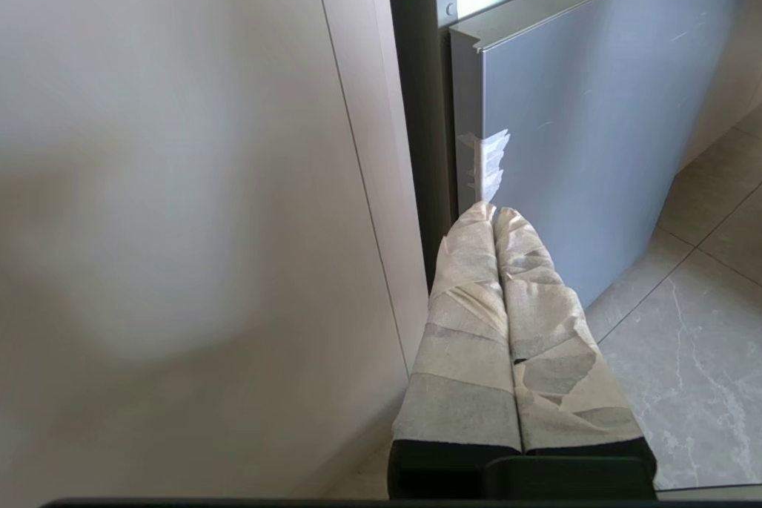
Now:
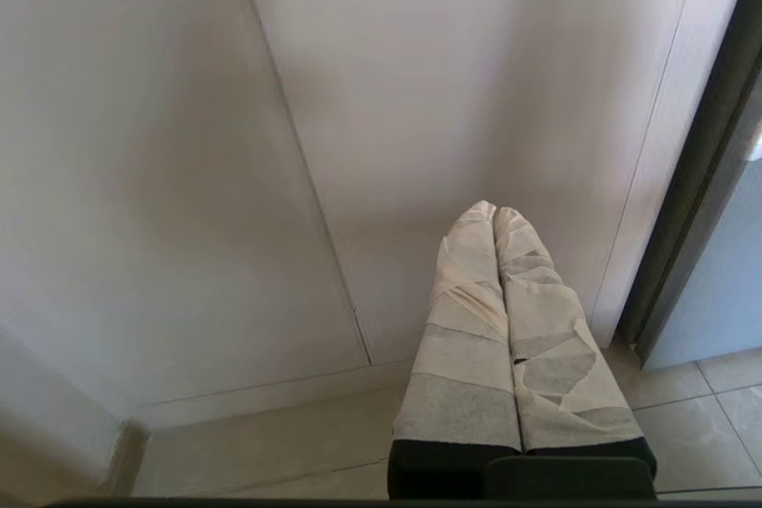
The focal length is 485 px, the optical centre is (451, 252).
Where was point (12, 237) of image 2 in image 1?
out of view
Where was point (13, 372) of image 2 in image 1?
out of view
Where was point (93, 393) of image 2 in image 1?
out of view
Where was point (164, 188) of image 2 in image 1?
out of view
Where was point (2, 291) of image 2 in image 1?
out of view
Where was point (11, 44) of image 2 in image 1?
out of view
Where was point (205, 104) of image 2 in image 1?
out of view
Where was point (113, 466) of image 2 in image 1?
out of view
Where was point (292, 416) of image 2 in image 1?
out of view
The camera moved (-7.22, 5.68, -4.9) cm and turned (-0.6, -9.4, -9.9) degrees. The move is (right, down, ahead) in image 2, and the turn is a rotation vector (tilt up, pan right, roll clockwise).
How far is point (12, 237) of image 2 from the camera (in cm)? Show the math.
Same point in image 1: out of view, so can't triangulate
Estimated depth ≈ 56.6 cm
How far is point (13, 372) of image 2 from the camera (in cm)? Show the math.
Same point in image 1: out of view, so can't triangulate
Estimated depth ≈ 67.5 cm
